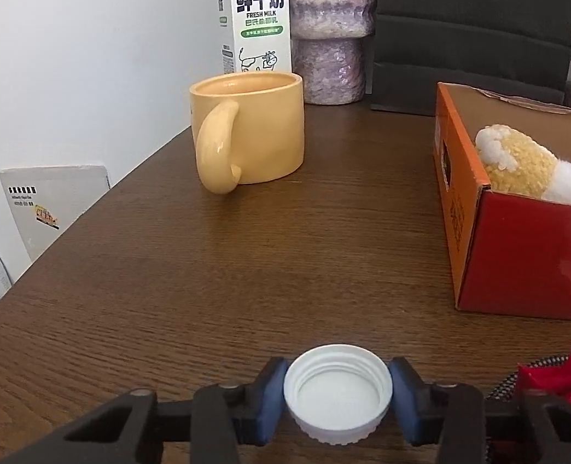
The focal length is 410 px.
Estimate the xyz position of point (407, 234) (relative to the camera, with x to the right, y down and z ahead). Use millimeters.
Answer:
(79, 1, 258)

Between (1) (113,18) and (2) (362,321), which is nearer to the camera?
(2) (362,321)

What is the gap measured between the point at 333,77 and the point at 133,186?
0.985 feet

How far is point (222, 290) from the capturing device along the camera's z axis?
0.223 meters

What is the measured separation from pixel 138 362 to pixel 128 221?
0.141 metres

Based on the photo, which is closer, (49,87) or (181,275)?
(181,275)

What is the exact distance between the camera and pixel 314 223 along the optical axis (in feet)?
0.903

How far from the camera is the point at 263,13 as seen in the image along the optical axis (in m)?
0.434

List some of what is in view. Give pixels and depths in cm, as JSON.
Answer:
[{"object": "milk carton", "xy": [255, 5], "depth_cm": 42.6}]

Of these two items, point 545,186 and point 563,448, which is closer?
point 563,448

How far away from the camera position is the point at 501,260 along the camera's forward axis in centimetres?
16.8

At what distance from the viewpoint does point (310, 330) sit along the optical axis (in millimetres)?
193

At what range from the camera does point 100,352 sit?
18.7 cm

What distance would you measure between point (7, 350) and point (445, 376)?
0.235 meters

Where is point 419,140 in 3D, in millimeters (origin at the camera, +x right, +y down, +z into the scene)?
(137, -98, 405)

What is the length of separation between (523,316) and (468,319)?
32 mm

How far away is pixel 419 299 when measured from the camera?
205 millimetres

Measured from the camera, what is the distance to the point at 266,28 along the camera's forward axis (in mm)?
445
